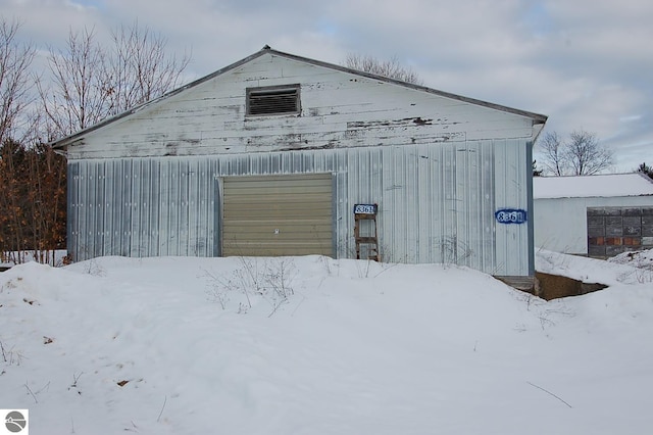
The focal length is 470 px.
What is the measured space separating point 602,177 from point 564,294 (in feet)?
52.1

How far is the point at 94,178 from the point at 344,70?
661cm

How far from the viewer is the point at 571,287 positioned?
410 inches

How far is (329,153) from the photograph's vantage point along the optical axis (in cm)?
1030

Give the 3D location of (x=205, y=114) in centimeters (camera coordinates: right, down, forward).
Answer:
(-282, -239, 1097)

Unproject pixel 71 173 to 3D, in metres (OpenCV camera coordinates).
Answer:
(-6.32, -1.10, 11.67)

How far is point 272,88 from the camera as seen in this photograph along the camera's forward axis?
35.0ft

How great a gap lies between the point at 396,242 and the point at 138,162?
644 centimetres

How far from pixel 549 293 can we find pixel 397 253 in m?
3.68

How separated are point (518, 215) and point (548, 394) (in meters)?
5.37

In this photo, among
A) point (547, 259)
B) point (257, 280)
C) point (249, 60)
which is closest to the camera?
point (257, 280)

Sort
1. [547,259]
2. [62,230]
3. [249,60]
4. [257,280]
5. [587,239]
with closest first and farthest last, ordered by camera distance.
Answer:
[257,280], [249,60], [547,259], [62,230], [587,239]

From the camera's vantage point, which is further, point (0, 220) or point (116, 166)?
point (0, 220)

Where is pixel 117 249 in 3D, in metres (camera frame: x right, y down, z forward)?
(-5.01, 0.77, 11.29)

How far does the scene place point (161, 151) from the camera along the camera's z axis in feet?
36.7

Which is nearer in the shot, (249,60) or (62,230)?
(249,60)

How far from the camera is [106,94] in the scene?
68.9 feet

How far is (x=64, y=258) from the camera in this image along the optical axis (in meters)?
11.5

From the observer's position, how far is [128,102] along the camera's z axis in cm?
2169

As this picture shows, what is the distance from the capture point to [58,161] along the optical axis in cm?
1781

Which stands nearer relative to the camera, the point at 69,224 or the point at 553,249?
the point at 69,224

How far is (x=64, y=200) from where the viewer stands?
15.3m

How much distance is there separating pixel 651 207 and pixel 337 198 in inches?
610
